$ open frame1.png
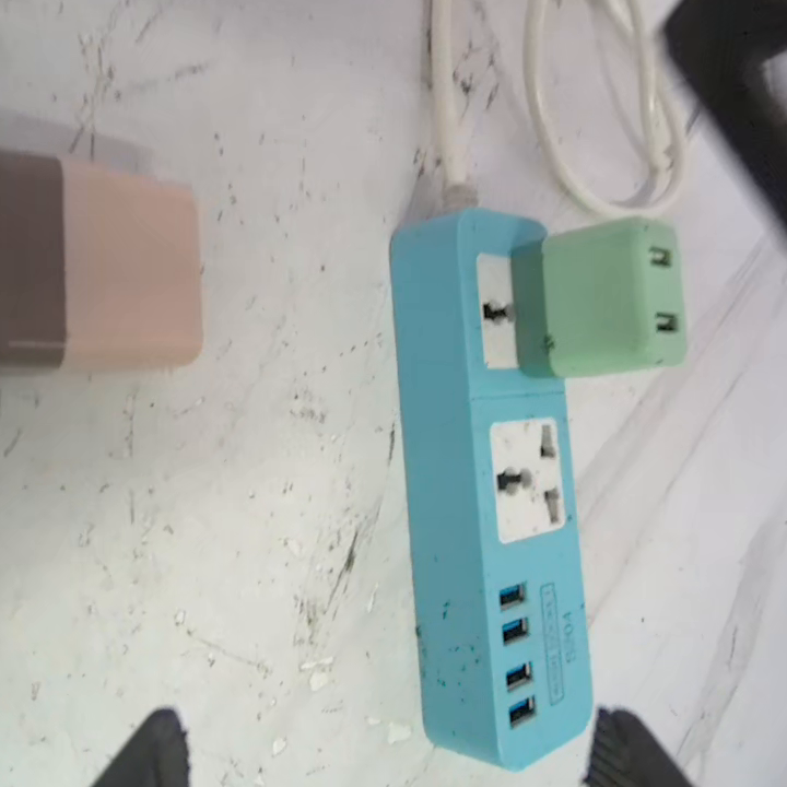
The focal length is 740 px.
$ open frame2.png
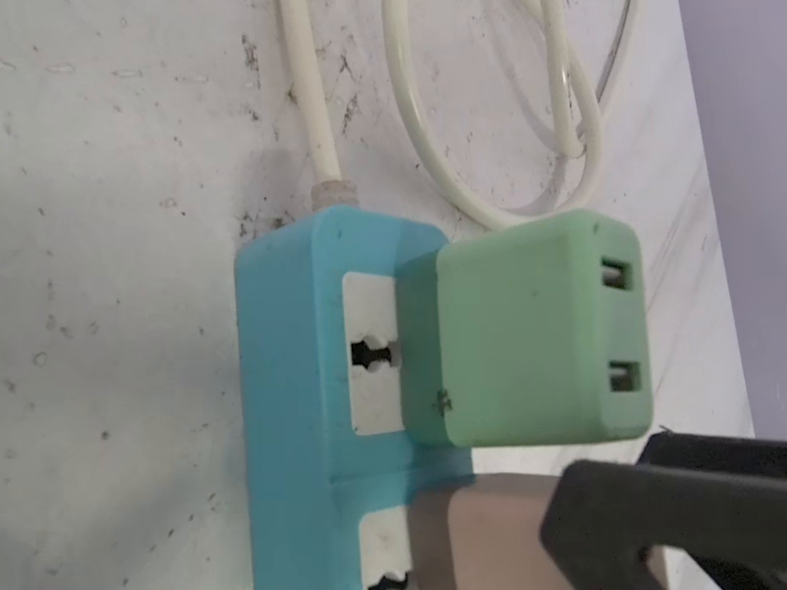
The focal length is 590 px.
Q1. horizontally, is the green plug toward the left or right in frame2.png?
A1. right

